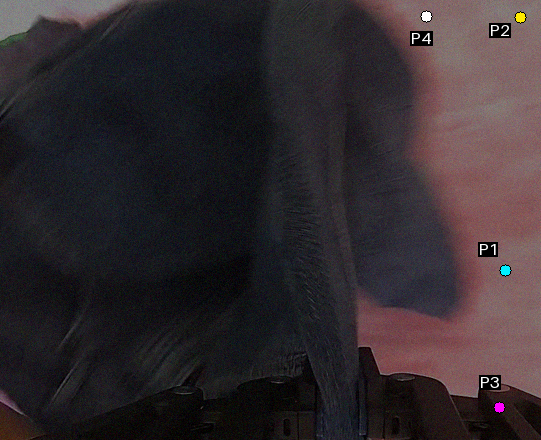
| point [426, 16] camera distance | 20 in |
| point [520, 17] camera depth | 18 in |
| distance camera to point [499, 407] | 3 in |
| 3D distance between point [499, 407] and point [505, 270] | 12 in |
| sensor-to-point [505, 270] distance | 13 in |
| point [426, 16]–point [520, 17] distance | 5 in |
